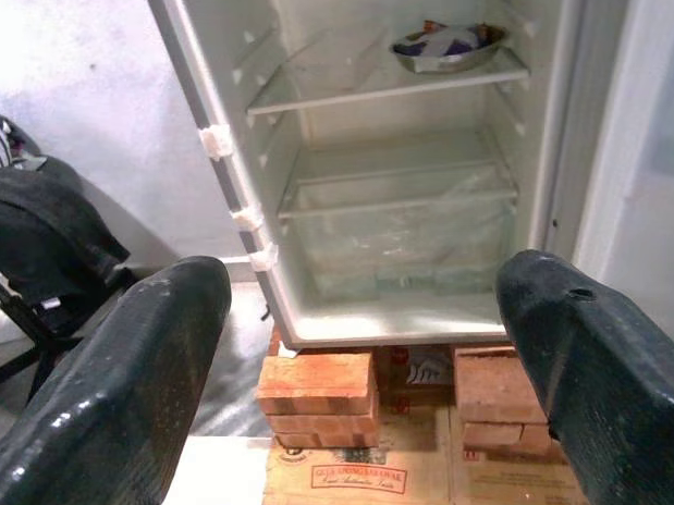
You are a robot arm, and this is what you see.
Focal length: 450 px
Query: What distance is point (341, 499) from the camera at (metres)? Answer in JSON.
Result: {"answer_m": 0.83}
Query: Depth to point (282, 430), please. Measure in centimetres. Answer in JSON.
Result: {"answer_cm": 83}
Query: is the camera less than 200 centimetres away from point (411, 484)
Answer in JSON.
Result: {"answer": true}
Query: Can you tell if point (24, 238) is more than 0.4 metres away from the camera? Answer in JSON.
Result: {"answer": true}
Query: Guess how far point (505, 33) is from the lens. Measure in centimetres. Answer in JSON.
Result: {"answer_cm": 61}
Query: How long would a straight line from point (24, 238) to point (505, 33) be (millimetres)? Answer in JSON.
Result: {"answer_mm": 914}
